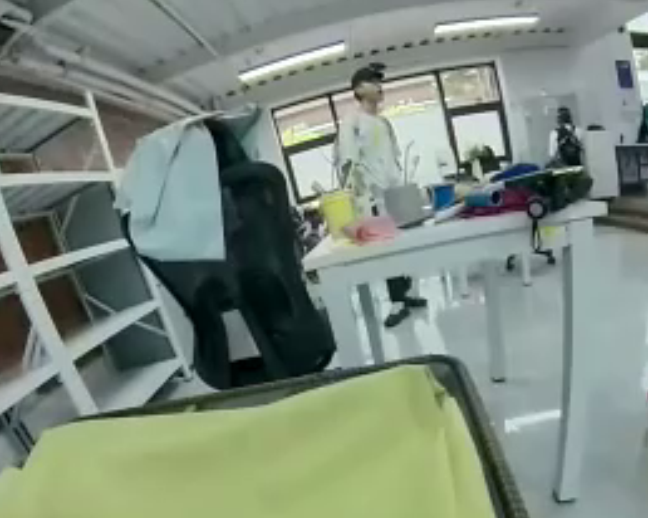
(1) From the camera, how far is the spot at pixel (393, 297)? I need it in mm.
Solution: 2859 millimeters
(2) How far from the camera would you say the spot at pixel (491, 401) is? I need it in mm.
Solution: 1338 millimeters
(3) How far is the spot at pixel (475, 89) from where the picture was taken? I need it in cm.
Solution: 510.1 centimeters
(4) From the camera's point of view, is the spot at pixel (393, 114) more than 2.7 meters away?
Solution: yes
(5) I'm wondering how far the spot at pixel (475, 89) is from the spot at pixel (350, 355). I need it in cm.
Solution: 540.4 centimeters
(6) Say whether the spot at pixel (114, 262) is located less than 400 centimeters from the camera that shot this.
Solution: yes
